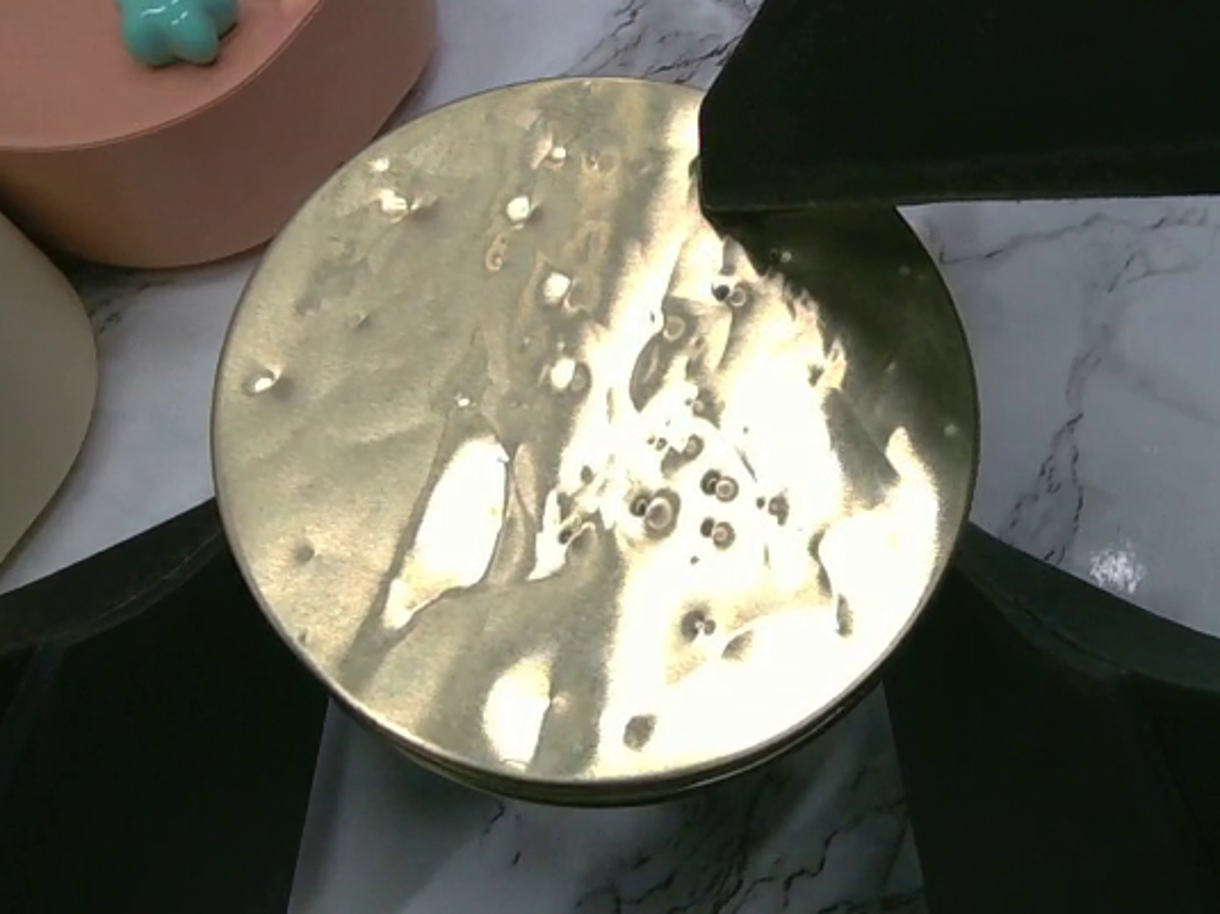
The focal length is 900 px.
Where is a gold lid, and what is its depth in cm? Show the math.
Pixel: (594, 438)
Edge pixels: (270, 255), (906, 632)
Size in the image = sqrt((906 - 270)^2 + (632 - 255)^2) = 739 px
Real size ≈ 7.9 cm
Depth = focal length * real size / size in the image = 900 * 7.9 / 739 = 9.6 cm
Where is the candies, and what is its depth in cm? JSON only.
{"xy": [172, 5], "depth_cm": 17.7}
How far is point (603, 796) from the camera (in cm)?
8.2
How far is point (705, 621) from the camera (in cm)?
8.7
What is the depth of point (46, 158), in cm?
13.2
